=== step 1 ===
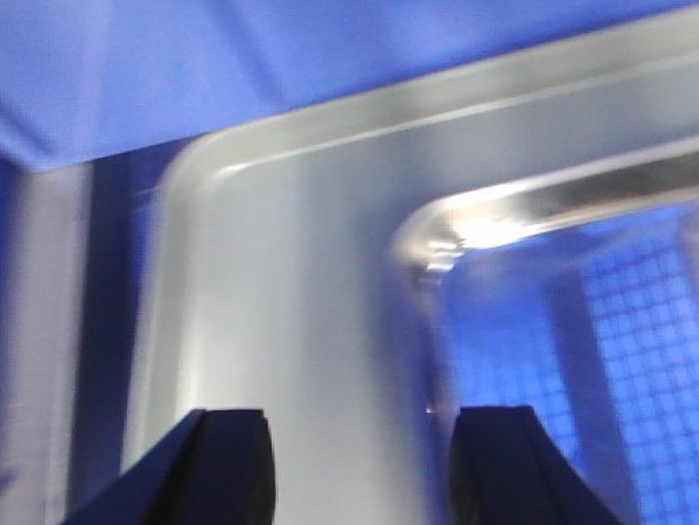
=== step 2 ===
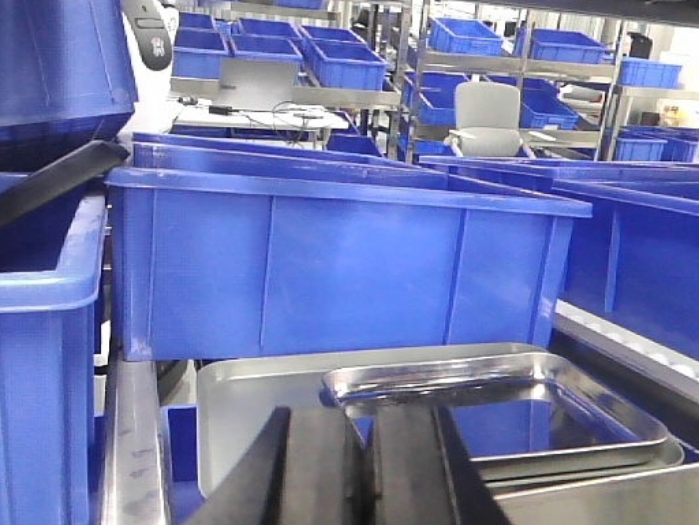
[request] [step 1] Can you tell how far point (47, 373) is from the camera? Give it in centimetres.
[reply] 27.1 cm
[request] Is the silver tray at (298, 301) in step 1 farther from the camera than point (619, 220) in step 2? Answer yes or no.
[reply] no
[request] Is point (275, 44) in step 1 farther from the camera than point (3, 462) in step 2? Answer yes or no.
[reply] no
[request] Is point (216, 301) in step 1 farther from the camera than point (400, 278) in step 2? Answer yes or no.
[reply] no
